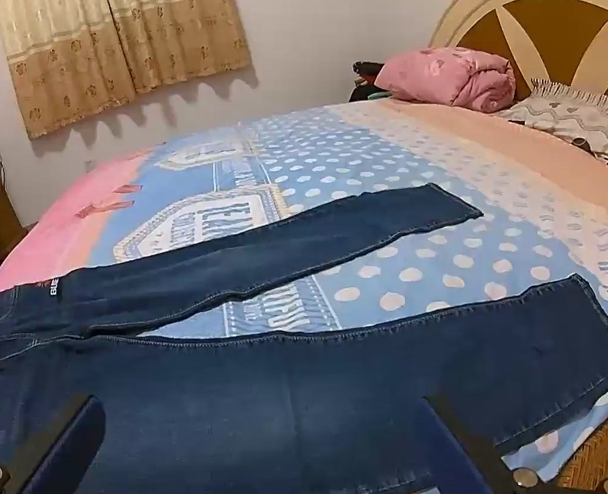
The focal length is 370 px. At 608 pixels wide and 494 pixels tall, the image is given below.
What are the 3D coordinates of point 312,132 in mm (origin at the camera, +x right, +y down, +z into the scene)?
(37, -389, 1203)

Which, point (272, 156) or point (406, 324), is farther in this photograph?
point (272, 156)

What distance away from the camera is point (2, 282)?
0.570 m

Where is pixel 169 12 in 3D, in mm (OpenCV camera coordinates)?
(-737, -1443, 1767)

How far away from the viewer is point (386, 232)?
557mm

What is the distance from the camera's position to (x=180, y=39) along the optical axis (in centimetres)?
186.8

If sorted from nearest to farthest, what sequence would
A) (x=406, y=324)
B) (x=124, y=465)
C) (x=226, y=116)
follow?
(x=124, y=465), (x=406, y=324), (x=226, y=116)

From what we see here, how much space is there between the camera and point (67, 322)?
0.414m

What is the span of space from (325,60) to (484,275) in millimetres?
2186

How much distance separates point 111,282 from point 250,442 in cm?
35.5

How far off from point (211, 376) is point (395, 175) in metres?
0.590

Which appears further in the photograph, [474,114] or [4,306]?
[474,114]

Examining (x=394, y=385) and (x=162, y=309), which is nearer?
(x=394, y=385)

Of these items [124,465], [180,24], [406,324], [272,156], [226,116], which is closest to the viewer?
[124,465]

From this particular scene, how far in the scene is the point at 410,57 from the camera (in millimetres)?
1436

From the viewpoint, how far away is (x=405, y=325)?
37.6 cm

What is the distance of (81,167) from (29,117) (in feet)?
1.718

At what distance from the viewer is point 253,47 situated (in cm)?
206.5

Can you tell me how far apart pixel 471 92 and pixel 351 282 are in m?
1.155

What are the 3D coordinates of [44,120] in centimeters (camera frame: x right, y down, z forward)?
(-159.2, -86.7, 179.7)

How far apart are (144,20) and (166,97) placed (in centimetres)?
54.4

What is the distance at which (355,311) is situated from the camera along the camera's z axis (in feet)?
1.335

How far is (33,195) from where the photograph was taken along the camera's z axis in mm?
2037
